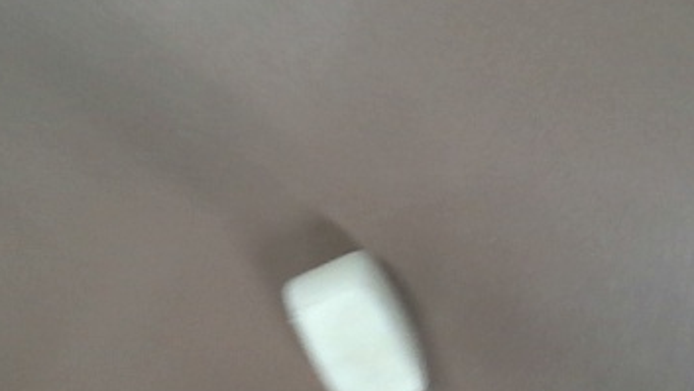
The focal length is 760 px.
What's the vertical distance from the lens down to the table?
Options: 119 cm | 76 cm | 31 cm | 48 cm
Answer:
31 cm
